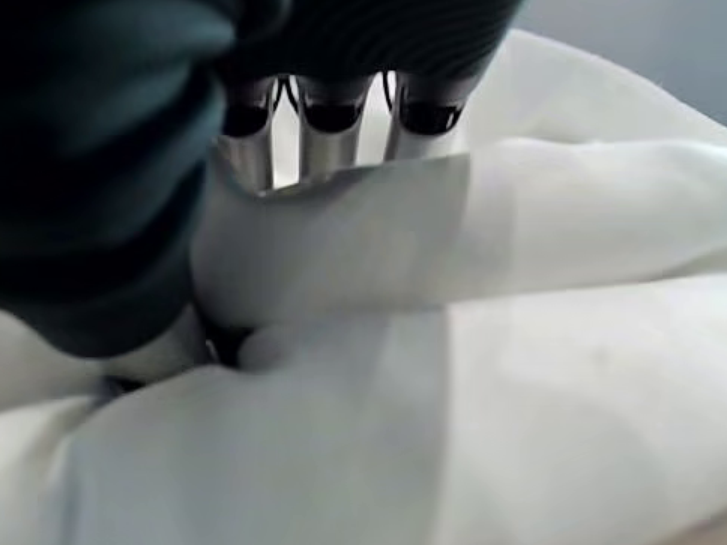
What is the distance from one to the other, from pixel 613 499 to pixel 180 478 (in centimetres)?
8.2

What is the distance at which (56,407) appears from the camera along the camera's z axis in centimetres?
9.4

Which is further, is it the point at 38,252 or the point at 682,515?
the point at 682,515

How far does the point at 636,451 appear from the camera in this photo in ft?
0.312

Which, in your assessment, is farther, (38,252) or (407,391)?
(407,391)

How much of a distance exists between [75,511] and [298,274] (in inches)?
2.44

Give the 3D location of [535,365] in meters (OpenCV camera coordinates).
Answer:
(0.036, 0.020, 0.103)

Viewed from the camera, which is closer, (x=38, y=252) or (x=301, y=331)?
(x=38, y=252)

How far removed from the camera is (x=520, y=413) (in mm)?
96

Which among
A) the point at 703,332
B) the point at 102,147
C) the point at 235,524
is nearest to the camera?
the point at 102,147

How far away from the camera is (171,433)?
8.5 centimetres

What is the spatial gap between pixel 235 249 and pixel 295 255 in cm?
1.3

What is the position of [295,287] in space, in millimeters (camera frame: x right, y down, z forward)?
(-15, 3, 102)

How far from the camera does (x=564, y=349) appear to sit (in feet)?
0.352

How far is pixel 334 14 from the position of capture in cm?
7.2

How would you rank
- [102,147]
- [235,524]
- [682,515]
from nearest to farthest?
[102,147], [235,524], [682,515]

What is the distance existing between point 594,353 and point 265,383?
0.072 m

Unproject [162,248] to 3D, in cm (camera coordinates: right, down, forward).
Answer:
(-2.9, -0.4, 6.7)

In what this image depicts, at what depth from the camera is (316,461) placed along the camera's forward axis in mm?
84

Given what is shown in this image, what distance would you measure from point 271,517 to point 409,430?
3.1 cm

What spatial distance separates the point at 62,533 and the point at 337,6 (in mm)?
95

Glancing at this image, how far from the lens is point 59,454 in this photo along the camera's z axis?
0.083m

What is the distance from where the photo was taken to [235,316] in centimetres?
10.1
